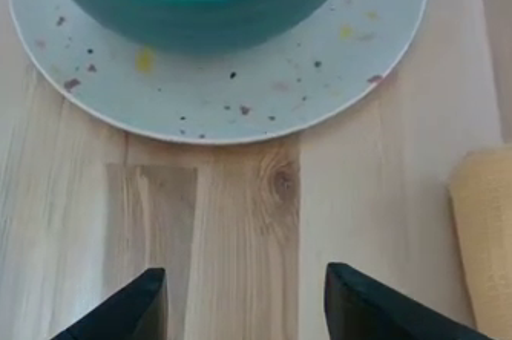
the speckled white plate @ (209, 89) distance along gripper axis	5.3 in
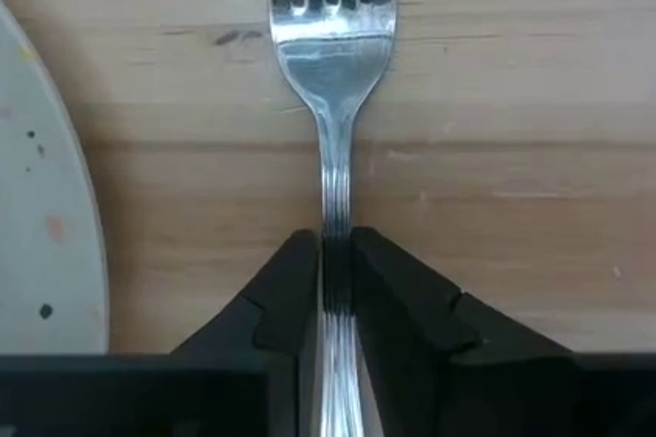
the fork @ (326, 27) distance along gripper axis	0.2 in
